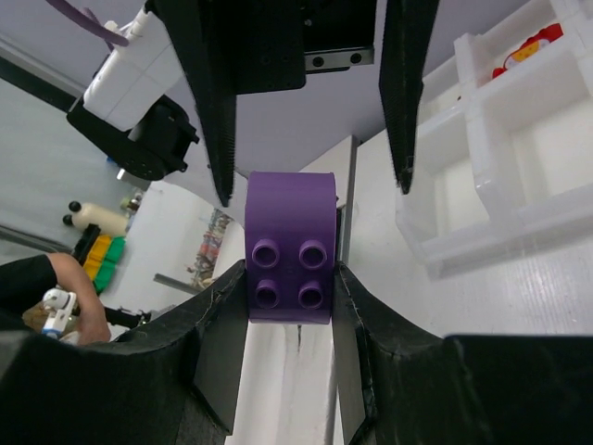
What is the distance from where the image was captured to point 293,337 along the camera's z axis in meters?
0.673

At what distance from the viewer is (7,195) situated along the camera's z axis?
2.248 m

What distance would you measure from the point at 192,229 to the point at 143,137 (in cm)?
218.4

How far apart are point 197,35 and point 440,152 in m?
0.459

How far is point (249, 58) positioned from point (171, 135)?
30.5 centimetres

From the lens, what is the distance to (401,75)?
0.464 feet

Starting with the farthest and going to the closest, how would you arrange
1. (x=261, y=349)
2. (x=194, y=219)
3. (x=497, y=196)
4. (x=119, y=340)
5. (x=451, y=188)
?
(x=194, y=219)
(x=261, y=349)
(x=451, y=188)
(x=497, y=196)
(x=119, y=340)

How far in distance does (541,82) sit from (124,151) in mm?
494

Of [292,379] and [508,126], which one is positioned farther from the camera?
[292,379]

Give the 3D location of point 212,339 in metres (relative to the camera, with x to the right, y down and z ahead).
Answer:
(-0.021, 0.027, 0.084)

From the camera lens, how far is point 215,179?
14.8 cm

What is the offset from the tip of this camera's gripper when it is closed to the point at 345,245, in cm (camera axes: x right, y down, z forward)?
(8.1, 2.7, 51.9)

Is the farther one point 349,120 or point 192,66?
point 349,120

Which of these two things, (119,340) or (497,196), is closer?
(119,340)

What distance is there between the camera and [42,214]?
231.0 cm

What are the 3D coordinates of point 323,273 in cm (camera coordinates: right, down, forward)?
(0.7, 1.9, 12.9)

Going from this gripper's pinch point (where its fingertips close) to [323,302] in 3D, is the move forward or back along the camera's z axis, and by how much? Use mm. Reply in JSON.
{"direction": "back", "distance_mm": 18}

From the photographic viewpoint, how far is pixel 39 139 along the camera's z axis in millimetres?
2451

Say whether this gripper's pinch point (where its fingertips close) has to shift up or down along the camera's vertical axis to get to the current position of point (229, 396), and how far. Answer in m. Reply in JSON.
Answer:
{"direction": "down", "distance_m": 0.030}

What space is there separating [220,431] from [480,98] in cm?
47.6

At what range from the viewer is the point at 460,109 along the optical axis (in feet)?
1.536

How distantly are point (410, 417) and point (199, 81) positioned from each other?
13.6 centimetres

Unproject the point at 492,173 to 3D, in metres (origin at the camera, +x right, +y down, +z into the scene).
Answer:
(0.203, -0.050, 0.390)

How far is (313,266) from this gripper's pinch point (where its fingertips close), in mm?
25

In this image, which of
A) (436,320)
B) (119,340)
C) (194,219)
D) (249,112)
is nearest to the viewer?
(119,340)

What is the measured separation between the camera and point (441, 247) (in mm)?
450

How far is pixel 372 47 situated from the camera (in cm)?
19.2
